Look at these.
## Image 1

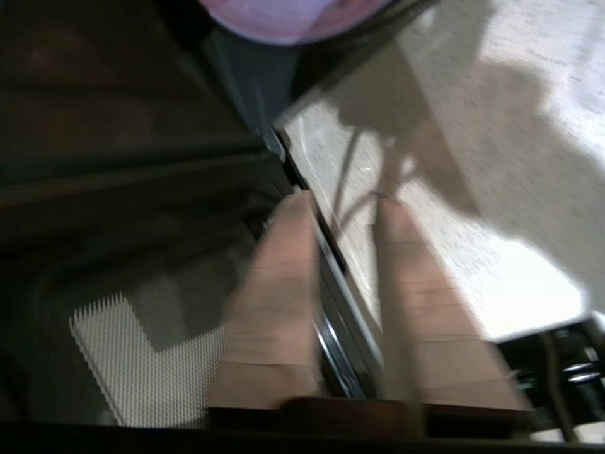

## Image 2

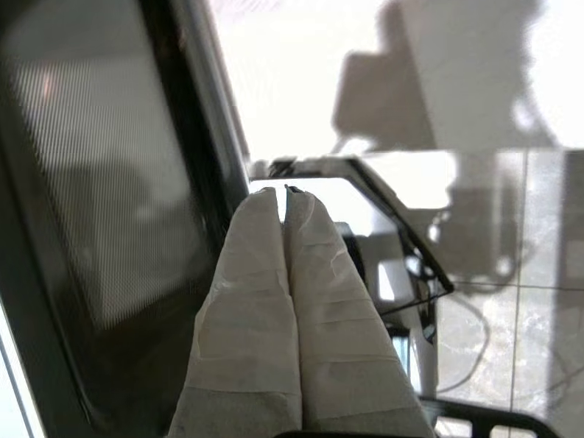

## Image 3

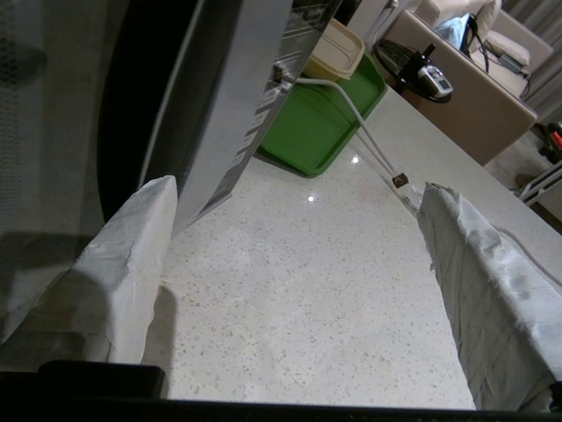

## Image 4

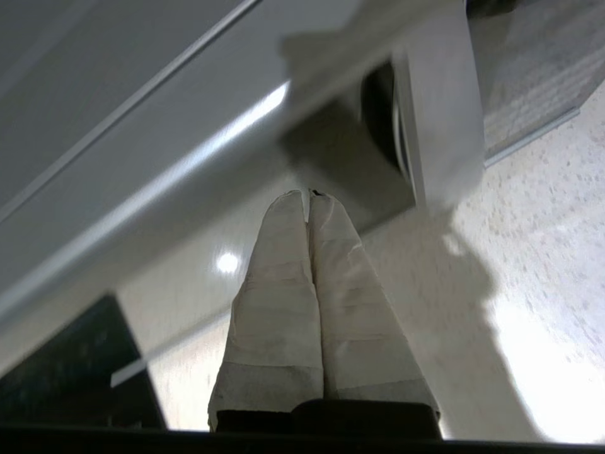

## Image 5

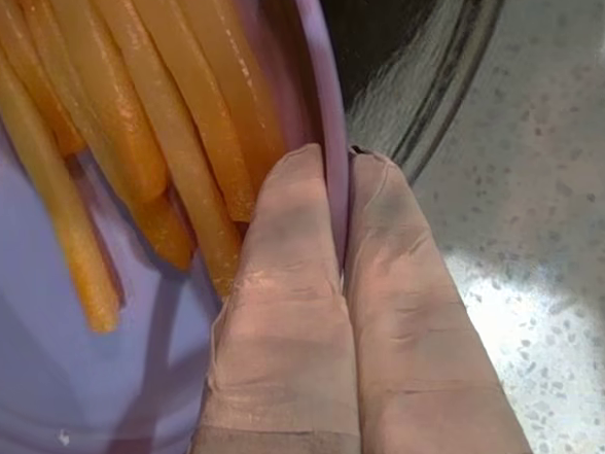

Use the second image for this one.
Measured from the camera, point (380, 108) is 390 mm away.
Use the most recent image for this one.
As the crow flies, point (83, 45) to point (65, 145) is 30 mm.
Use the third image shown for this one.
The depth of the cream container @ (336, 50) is 550 mm.
